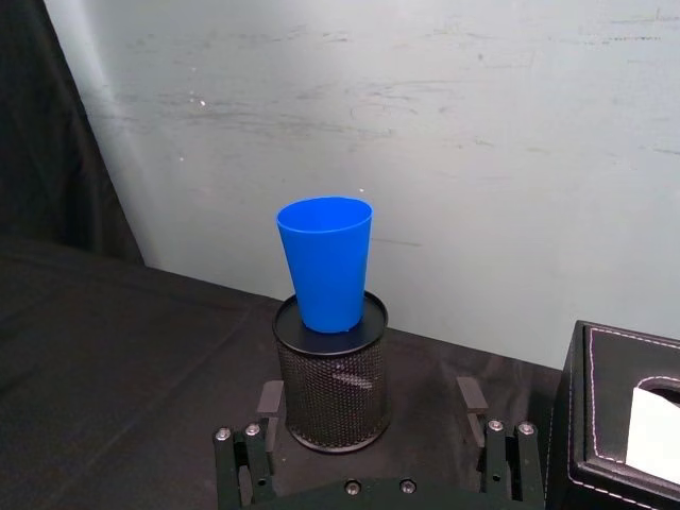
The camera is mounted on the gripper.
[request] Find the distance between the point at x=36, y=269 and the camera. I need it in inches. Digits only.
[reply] 23.9
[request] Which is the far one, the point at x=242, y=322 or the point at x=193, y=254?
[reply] point at x=193, y=254
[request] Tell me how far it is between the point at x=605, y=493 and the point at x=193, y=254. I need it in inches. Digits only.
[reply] 37.2
